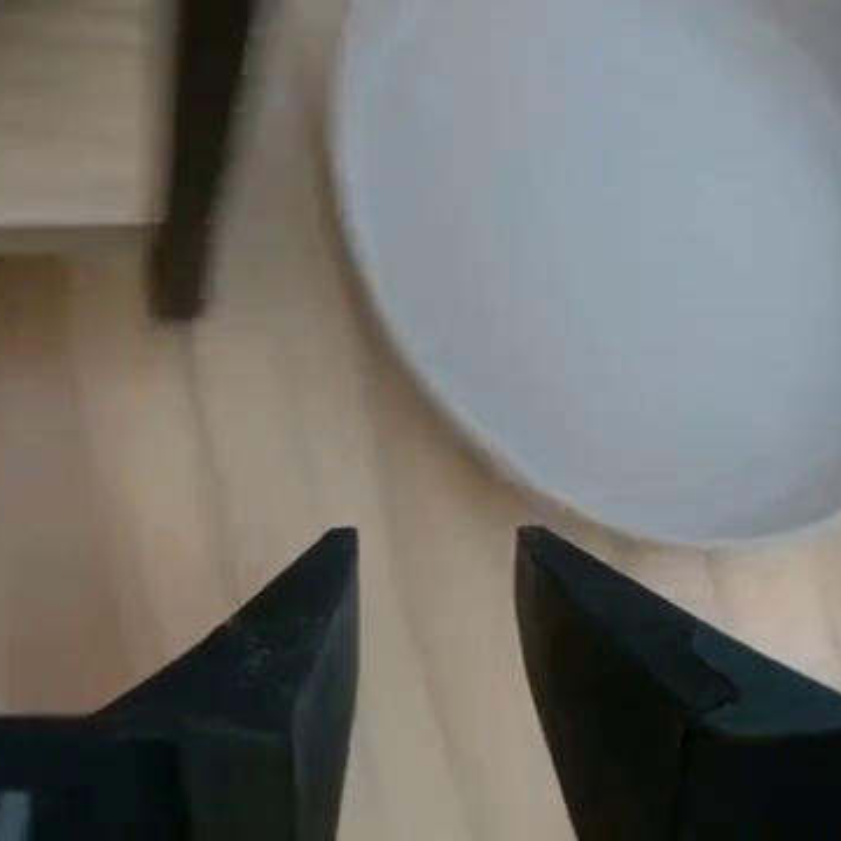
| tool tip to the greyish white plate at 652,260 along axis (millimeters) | 121 |
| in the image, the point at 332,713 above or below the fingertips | below |
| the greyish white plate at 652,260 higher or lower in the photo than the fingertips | higher |
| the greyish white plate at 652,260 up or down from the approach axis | up |
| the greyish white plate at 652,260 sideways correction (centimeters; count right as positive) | +6.7 |
